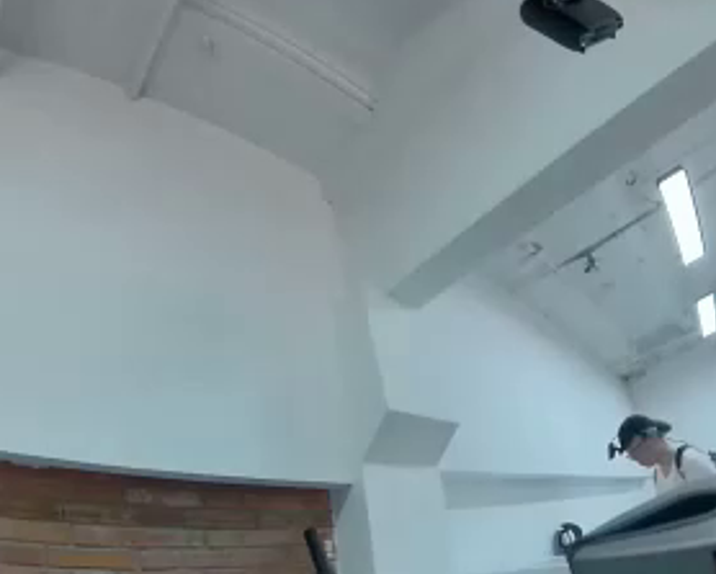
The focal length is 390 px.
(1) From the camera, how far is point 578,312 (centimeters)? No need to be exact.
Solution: 395
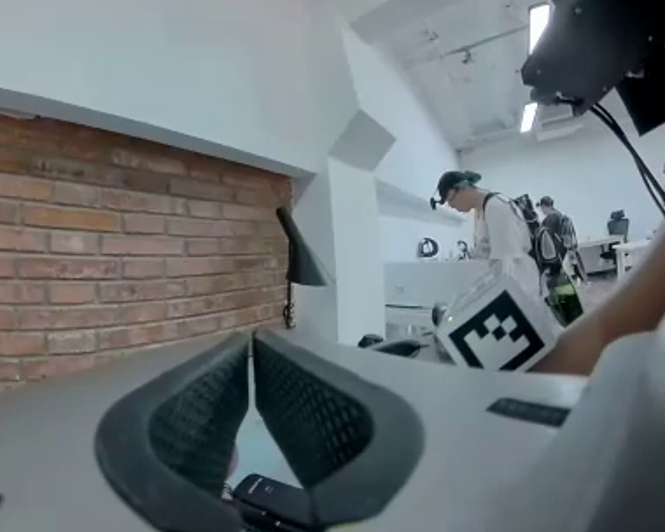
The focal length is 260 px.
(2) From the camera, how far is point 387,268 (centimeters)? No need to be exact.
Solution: 164
